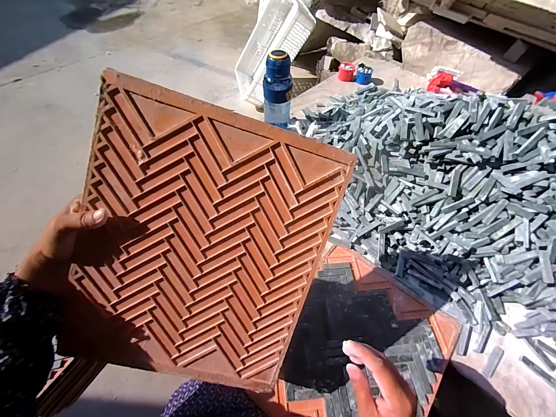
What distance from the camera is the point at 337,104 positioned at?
87.8 cm

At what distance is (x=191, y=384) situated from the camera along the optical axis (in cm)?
45.4

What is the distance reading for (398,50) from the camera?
116.2 cm

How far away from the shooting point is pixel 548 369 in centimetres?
45.5

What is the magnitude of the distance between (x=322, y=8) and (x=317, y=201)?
4.848ft

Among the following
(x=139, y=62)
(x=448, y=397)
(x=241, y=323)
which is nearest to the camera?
(x=241, y=323)

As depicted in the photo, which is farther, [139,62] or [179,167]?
[139,62]

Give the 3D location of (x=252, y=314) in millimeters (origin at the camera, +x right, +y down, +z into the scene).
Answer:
(-36, 148, 337)

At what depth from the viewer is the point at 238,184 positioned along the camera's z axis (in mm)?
303

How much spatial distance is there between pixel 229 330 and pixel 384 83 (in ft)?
3.586

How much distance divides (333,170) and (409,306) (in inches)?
15.40

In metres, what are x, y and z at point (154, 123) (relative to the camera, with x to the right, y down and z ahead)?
(-0.140, -0.096, 0.274)

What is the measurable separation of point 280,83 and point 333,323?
2.138ft

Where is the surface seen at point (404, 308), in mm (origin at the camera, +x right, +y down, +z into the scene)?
(265, 211, 509)

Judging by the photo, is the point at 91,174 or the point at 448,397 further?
the point at 448,397

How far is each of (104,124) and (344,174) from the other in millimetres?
282

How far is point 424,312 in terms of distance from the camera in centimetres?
50.8

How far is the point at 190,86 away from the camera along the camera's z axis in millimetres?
1631

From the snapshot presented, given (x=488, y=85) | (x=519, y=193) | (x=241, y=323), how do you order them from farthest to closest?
(x=488, y=85) > (x=519, y=193) > (x=241, y=323)

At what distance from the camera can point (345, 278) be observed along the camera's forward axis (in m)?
0.544

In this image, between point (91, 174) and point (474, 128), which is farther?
point (474, 128)

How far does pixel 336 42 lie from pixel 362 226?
119.3 cm

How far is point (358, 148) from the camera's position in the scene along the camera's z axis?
2.028 ft
